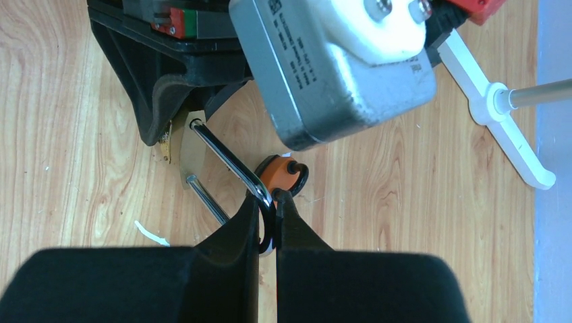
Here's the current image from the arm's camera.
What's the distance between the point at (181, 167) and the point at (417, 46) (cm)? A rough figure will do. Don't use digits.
Fourteen centimetres.

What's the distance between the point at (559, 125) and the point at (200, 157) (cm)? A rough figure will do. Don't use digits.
Sixty centimetres.

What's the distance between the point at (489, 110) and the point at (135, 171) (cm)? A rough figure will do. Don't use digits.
Forty-four centimetres.

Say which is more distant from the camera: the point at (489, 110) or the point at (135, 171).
The point at (489, 110).

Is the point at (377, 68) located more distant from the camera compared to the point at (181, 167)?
No.

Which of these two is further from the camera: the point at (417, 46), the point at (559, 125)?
The point at (559, 125).

